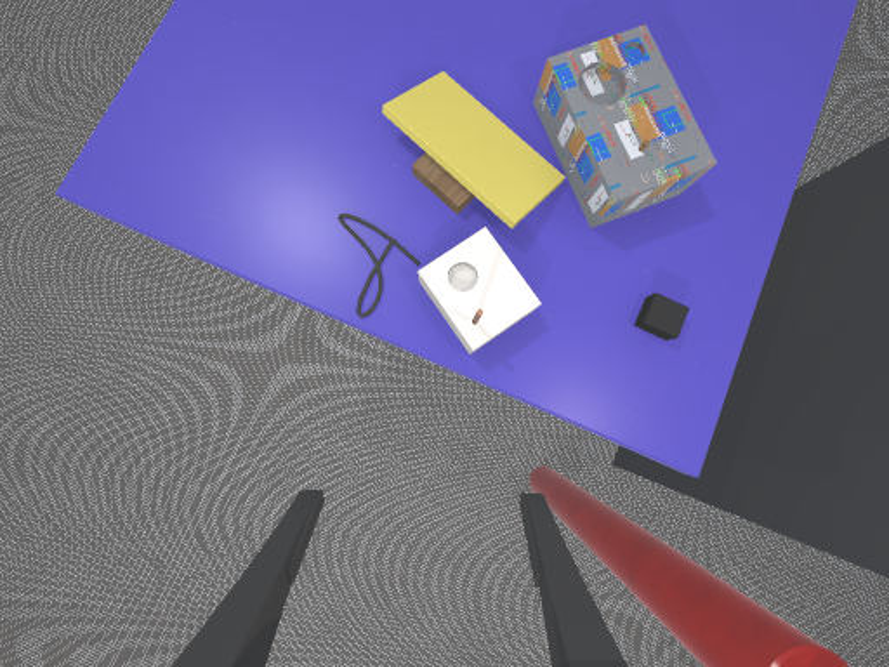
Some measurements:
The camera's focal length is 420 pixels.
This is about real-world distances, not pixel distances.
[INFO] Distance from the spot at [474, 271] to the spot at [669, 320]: 189 mm
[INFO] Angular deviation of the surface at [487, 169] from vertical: 71 deg
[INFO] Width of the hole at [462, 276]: 28 mm
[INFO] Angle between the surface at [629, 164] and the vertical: 90 deg
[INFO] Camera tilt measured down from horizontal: 82 deg
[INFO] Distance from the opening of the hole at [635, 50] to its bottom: 6 mm
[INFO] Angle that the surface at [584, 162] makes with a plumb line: 0 deg
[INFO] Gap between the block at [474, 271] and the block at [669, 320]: 101 mm
